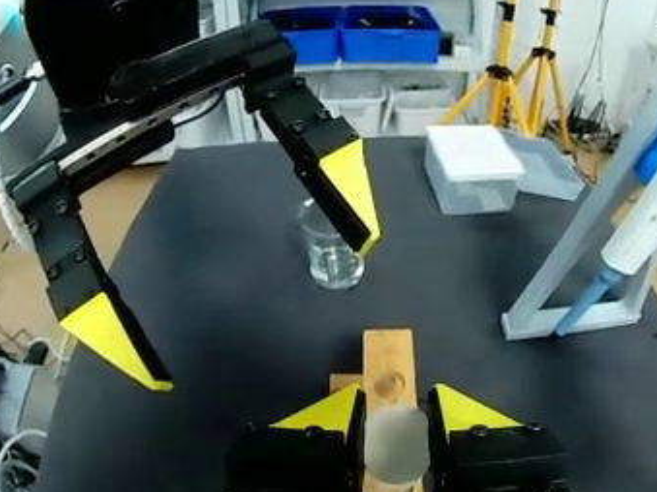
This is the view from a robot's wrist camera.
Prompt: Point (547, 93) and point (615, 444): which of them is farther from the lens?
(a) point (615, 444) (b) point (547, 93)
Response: (b)

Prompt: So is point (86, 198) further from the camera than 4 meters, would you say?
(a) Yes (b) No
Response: (b)

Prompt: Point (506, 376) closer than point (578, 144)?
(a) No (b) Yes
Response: (b)

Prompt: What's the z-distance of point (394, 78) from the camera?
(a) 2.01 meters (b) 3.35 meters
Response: (a)

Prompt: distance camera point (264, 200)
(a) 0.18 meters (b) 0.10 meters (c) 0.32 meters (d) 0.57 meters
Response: (d)

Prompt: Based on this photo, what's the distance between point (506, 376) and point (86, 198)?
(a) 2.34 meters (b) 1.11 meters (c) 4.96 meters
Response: (a)

